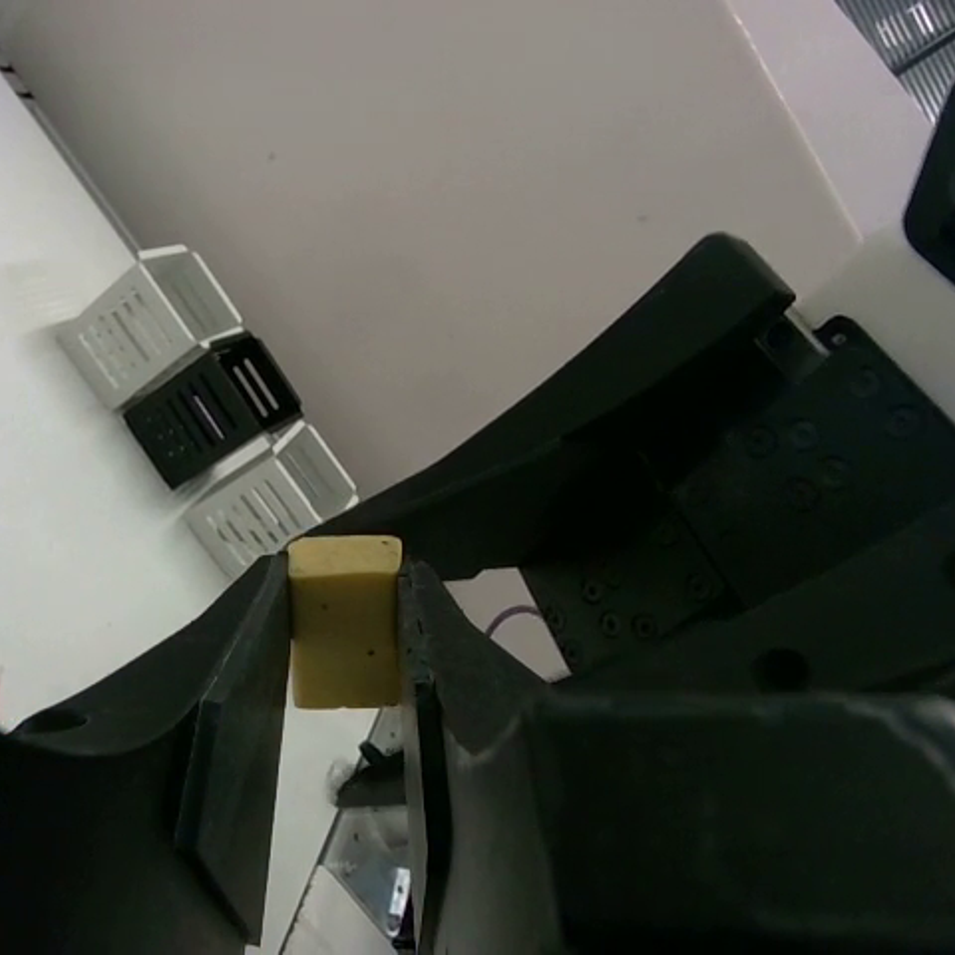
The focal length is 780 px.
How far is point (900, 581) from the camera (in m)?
0.12
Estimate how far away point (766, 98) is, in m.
0.65
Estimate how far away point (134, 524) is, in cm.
59.7
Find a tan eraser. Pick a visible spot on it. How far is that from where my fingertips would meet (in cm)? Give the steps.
Where the fingertips would meet: pixel (338, 575), depth ~ 14.9 cm
Tan eraser: pixel (341, 577), depth ~ 14.1 cm
Ahead = object depth - fingertip depth = 14.1 - 14.9 = -0.8 cm
Right of the fingertips ~ 0.1 cm
Down from the fingertips ~ -0.1 cm
Straight-line distance = sqrt(ahead**2 + right**2 + down**2) = sqrt((-0.8)**2 + 0.1**2 + (-0.1)**2) = 0.8 cm
